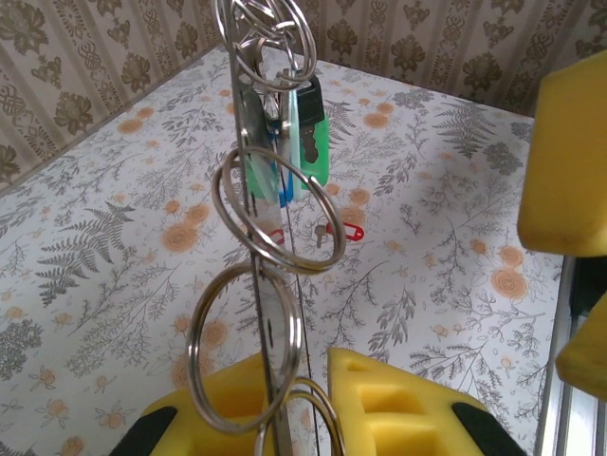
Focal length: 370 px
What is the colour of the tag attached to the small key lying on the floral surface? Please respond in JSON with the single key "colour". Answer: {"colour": "red"}
Distance between the table located at (x=114, y=209) and the surface at (x=507, y=146) please
[metres] Round it. Answer: 0.59 metres
How much distance lies between the surface at (x=357, y=215) and the surface at (x=578, y=72), point to point in metres? Round it. Answer: 0.43 metres
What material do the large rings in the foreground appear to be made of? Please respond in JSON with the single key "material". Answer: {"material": "metal"}
What's the range from the camera to the table located at (x=114, y=209) in metres? Round it. Answer: 0.50 metres
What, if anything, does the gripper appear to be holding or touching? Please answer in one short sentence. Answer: The gripper appears to be holding a thin strip with several rings attached to it.
How far into the scene is the surface at (x=507, y=146), counting from the camera in metres? Round it. Answer: 0.57 metres
